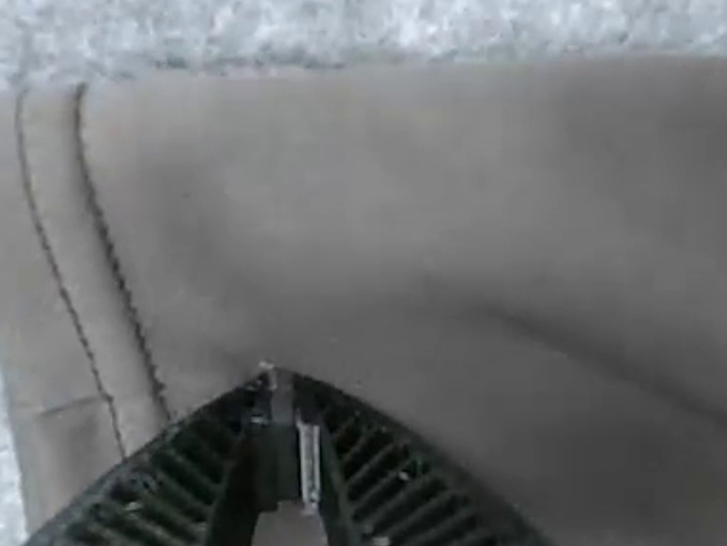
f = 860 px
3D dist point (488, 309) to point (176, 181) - 43 millimeters.
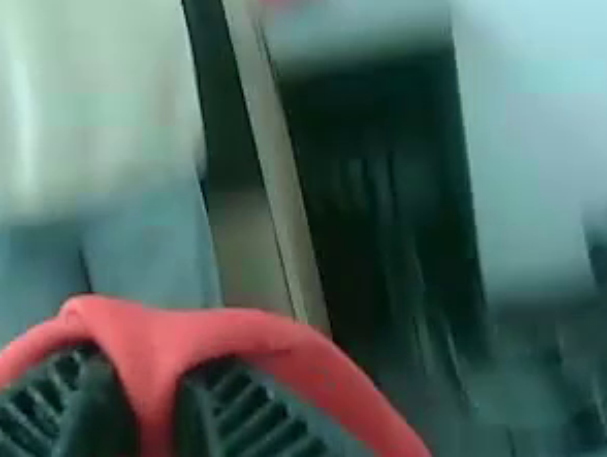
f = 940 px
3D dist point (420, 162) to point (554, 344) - 410 millimeters.
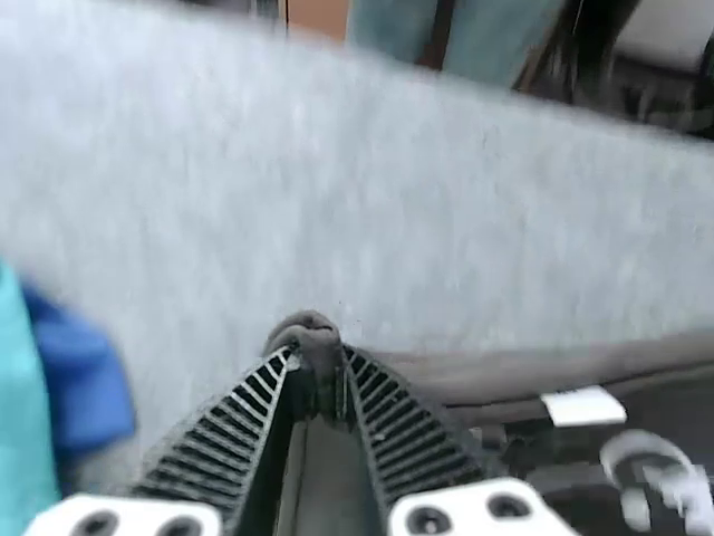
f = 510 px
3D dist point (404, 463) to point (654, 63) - 1535 millimeters.
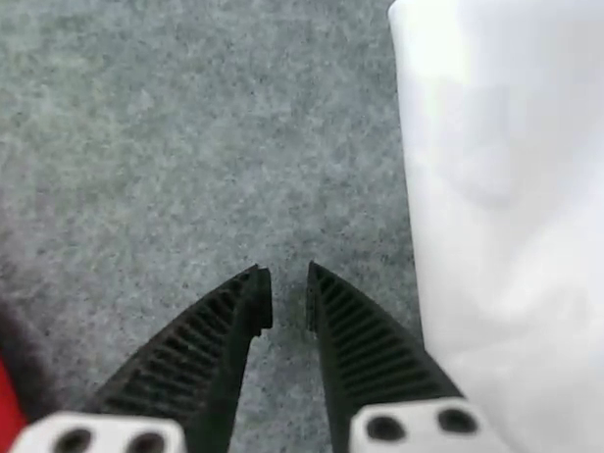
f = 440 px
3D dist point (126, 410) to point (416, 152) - 96 millimeters.
